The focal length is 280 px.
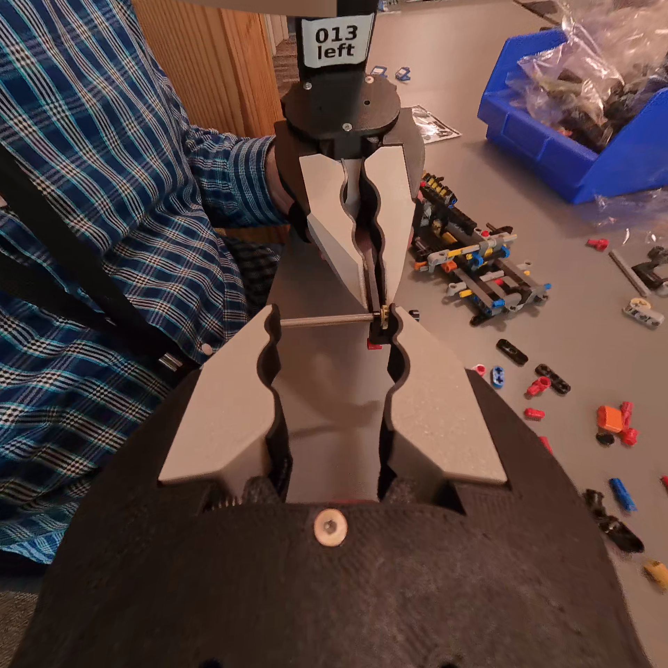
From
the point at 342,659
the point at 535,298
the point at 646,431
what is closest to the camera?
the point at 342,659

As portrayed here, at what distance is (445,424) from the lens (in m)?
0.07

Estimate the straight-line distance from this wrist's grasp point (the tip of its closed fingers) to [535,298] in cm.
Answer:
19.2

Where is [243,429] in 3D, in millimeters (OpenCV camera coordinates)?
(-23, 24, 71)

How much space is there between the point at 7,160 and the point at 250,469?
6.57 inches

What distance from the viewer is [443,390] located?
8.3cm

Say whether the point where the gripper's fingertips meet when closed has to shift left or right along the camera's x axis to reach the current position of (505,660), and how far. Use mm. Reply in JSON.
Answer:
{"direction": "right", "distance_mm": 22}

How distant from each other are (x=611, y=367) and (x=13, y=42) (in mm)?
389

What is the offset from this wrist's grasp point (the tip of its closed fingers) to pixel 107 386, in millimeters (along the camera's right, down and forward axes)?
(-137, 46, 16)

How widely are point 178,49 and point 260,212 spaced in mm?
405

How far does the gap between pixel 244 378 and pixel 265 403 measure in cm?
1.3

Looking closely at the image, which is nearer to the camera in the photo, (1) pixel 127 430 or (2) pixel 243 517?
(2) pixel 243 517

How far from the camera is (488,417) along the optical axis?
2.96 inches

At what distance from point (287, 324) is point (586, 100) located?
1.340ft

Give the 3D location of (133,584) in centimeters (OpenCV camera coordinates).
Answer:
(-3.1, 3.8, 4.3)

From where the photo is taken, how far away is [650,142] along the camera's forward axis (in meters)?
0.26

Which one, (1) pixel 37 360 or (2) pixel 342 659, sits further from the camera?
(1) pixel 37 360

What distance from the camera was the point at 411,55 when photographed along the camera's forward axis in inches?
28.15

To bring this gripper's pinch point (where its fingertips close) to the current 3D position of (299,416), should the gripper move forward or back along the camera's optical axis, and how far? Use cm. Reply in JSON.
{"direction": "forward", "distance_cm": 4.4}

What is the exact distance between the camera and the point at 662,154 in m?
0.27

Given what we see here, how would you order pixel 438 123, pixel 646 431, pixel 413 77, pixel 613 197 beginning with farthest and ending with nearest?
pixel 413 77 → pixel 438 123 → pixel 613 197 → pixel 646 431

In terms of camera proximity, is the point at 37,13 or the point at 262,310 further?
the point at 37,13

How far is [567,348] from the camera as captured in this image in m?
0.21

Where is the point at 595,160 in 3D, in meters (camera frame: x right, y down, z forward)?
(0.243, -0.161, 0.261)

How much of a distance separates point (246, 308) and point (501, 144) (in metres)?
0.40

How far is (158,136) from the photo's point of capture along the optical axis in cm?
22.4

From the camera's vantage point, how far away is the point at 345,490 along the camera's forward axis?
6.61 inches
